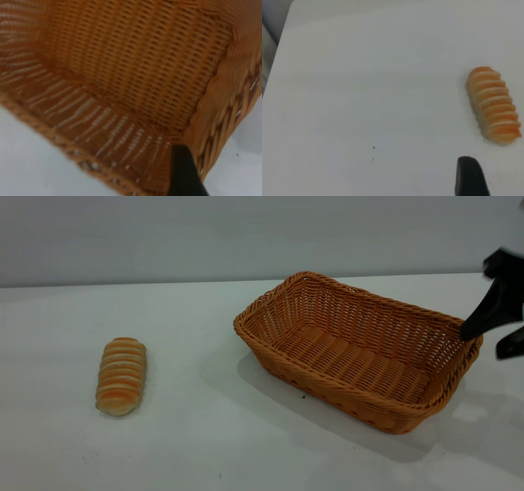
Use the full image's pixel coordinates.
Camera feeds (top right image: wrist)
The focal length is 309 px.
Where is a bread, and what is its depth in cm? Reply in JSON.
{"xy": [495, 106], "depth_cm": 50.4}
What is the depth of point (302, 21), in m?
0.66
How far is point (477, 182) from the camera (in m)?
0.10
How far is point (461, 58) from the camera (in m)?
0.60
